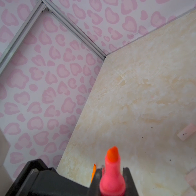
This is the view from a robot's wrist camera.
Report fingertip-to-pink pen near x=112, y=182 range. That's about 3.2 cm.
